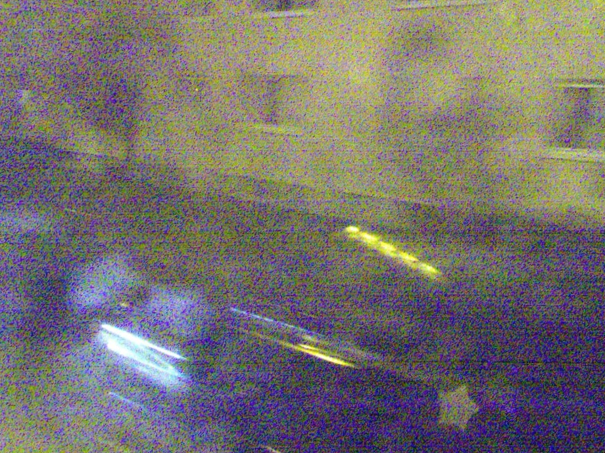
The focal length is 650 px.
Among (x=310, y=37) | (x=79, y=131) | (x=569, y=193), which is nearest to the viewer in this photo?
(x=569, y=193)

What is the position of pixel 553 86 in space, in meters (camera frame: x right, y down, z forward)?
(4.46, -2.40, 10.94)

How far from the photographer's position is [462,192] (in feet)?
39.8

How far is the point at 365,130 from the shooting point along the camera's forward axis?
14.2 meters

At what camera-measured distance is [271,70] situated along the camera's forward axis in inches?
644

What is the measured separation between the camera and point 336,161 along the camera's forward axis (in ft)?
48.3

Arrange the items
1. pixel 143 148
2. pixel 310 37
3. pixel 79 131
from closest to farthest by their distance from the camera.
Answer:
pixel 310 37 → pixel 143 148 → pixel 79 131

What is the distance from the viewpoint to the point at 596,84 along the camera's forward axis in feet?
34.2

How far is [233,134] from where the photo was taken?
1740cm

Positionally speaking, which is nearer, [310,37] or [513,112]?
[513,112]

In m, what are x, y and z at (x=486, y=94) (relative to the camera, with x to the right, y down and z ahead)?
(3.50, -2.42, 11.91)

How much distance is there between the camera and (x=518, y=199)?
11389 millimetres

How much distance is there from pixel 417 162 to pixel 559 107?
3145 millimetres

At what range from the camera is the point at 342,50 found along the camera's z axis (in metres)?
14.6

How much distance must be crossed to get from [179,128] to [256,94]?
2978 mm

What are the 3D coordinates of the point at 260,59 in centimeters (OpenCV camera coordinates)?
(-100, -404, 1667)

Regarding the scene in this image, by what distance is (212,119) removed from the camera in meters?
18.0

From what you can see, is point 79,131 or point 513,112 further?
point 79,131

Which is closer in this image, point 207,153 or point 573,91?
point 573,91

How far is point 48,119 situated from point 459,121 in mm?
17042

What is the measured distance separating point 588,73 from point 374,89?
487cm

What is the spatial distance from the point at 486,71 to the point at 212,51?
8683mm

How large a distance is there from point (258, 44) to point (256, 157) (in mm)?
2772
